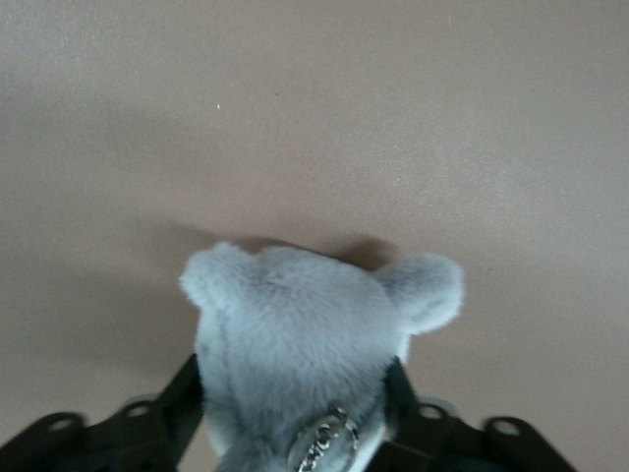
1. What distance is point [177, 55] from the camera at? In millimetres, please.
About 153 mm.
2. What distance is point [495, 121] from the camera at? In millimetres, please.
About 180 mm.
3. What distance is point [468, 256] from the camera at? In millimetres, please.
About 193 mm.
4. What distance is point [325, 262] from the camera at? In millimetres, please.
About 154 mm.
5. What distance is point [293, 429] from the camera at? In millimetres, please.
About 126 mm.
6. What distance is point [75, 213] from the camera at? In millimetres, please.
About 159 mm.
